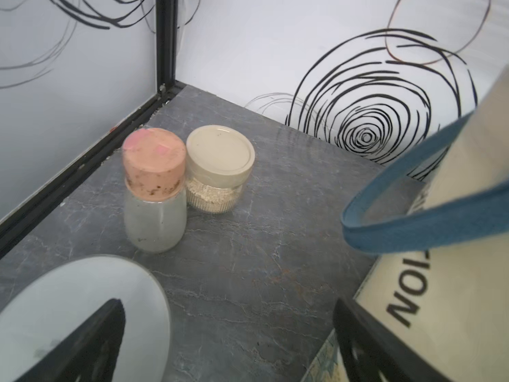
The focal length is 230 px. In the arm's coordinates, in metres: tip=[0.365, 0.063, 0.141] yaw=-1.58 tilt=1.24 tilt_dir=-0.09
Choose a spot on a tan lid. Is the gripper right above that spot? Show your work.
Tan lid: pixel (219, 149)
Going straight down, the gripper lands at: (188, 362)
Error right in the picture ≈ 0.005 m
Error up in the picture ≈ 0.171 m
Picture right, in the arm's axes = (cos(yaw), sin(yaw)) = (cos(-1.58), sin(-1.58)) = (-0.009, -1.000)
Picture up, in the arm's axes = (-sin(yaw), cos(yaw)) = (1.000, -0.009)
Move = error right × picture right + error up × picture up = 0.005 × (-0.009, -1.000) + 0.171 × (1.000, -0.009) = (0.171, -0.007) m
Goal = tip + move = (0.365, 0.063) + (0.171, -0.007) = (0.536, 0.056) m
Distance to move = √(0.171² + (-0.007)²) = 0.171 m
Lined up (within 0.02 m)? 0.171 ≥ 0.02, so no
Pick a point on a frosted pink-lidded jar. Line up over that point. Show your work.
Frosted pink-lidded jar: pixel (153, 149)
Going straight down, the gripper lands at: (188, 362)
Error right in the picture ≈ -0.054 m
Error up in the picture ≈ 0.109 m
Picture right, in the arm's axes = (cos(yaw), sin(yaw)) = (cos(-1.58), sin(-1.58)) = (-0.009, -1.000)
Picture up, in the arm's axes = (-sin(yaw), cos(yaw)) = (1.000, -0.009)
Move = error right × picture right + error up × picture up = -0.054 × (-0.009, -1.000) + 0.109 × (1.000, -0.009) = (0.109, 0.053) m
Goal = tip + move = (0.365, 0.063) + (0.109, 0.053) = (0.474, 0.116) m
Distance to move = √(0.109² + 0.053²) = 0.121 m
Already lined up (within 0.02 m)? 0.121 ≥ 0.02, so no
